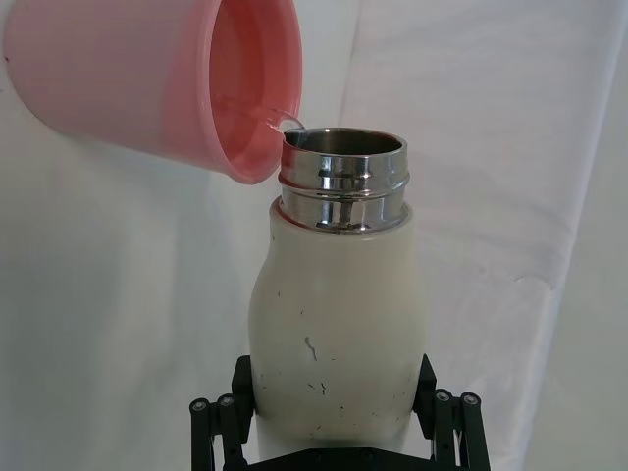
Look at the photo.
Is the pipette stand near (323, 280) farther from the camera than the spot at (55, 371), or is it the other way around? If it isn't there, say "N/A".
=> N/A
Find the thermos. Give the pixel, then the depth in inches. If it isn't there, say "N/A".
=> (335, 314), 5.0in
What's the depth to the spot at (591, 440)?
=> 18.0in
